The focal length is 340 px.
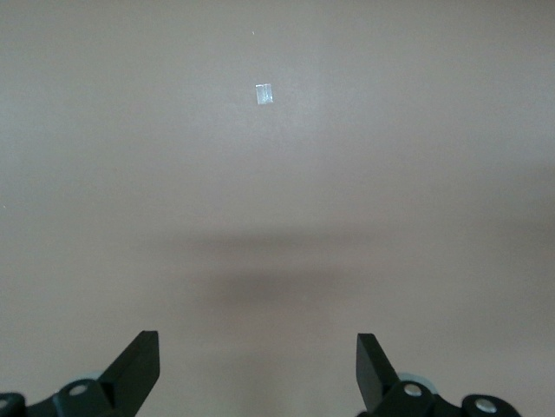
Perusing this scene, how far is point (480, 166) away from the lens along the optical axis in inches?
21.88

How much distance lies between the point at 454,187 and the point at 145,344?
0.56 metres

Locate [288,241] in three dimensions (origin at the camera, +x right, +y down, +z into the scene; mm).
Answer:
(14, 49, 579)

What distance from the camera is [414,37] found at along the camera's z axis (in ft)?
1.69

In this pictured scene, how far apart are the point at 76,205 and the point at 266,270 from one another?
0.34m

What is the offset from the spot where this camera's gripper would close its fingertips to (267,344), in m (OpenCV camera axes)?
(-0.013, 0.181, 0.453)

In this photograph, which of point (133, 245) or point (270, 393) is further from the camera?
point (270, 393)

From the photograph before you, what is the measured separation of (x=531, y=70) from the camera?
0.53 metres

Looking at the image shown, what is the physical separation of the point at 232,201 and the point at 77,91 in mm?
300

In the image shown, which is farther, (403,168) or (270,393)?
(270,393)

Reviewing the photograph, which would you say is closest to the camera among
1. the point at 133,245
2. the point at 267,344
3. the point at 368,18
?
the point at 368,18

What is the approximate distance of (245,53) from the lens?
0.52 metres

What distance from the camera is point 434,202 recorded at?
1.861ft

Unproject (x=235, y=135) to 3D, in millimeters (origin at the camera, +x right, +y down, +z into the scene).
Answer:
(-73, -124, 546)

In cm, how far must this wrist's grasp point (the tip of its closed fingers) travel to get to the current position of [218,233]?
42.3

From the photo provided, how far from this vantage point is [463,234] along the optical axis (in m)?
0.58

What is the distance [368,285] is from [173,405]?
43.8 centimetres

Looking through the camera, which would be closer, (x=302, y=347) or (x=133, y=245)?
(x=133, y=245)

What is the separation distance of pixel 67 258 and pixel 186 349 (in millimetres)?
265

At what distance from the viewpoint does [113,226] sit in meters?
0.57

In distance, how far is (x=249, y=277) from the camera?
0.59 meters

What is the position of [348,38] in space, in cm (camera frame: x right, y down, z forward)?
(10.5, -26.7, 51.5)

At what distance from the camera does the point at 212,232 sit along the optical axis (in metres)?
0.57

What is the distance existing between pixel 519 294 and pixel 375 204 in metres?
0.32

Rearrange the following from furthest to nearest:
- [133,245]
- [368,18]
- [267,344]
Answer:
[267,344]
[133,245]
[368,18]

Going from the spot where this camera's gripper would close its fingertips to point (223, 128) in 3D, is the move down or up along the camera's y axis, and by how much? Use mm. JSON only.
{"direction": "up", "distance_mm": 198}

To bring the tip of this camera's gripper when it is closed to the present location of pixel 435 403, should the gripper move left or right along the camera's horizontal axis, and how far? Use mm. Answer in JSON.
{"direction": "right", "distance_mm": 57}
